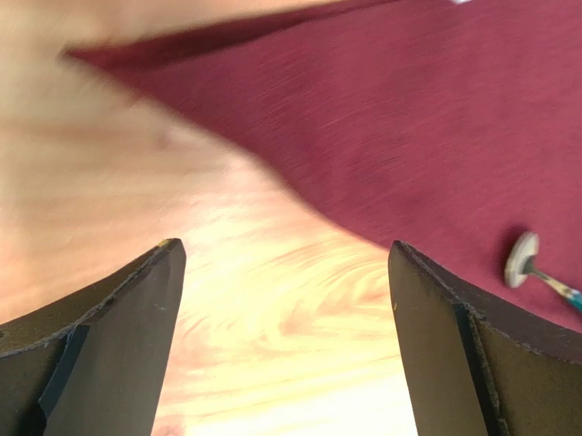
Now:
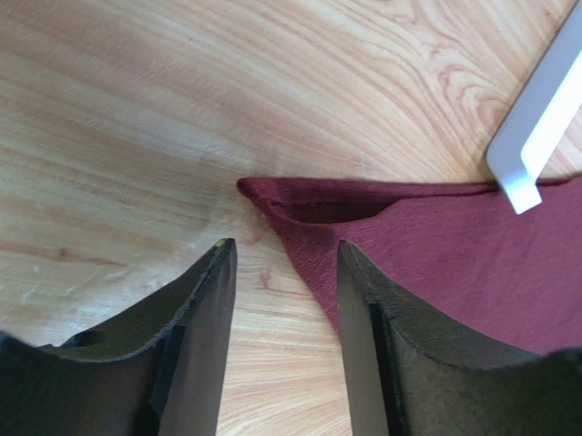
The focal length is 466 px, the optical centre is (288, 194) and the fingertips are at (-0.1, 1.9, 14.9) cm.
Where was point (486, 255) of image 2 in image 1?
[458, 63]
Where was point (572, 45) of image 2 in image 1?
out of view
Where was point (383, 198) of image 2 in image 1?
[278, 27]
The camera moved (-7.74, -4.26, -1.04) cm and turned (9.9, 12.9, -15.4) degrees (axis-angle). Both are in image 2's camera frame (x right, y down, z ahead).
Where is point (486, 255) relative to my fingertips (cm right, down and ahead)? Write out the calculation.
In image 1: (458, 63)
Lens distortion: small
Without the rotation = (458, 63) rotated by (-9.9, -12.9, 15.4) degrees = (360, 183)
Parallax in x = 360 - 486 = -126 px
Pixels from centre = 360 - 288 = 72 px
Depth = (focal length * move right - pixels from centre * move ahead) / parallax = (466 * (-7.74) - 72 * (-1.04)) / (-126) = (-3606.84 - (-74.88)) / (-126) = -3531.96 / (-126) = 28.0 cm
Right of the camera = (x - centre x) * depth / focal length = (486 - 288) * 28.0 / 466 = 11.9 cm
Down from the camera = (y - centre y) * depth / focal length = (255 - 194) * 28.0 / 466 = 3.7 cm
From the fingertips = (right, down, depth) - fingertips = (11.9, 3.7, 28.0) - (-0.1, 1.9, 14.9) = (12.0, 1.8, 13.1) cm
Between the fingers? no
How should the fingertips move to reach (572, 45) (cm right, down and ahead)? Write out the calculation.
In image 1: out of view, so can't triangulate
Estimated depth: about 26.2 cm
Right of the camera: about 16.2 cm
Down from the camera: about -8.5 cm
From the fingertips = (right, down, depth) - fingertips = (16.2, -8.5, 26.2) - (-0.1, 1.9, 14.9) = (16.3, -10.4, 11.3) cm
Between the fingers? no
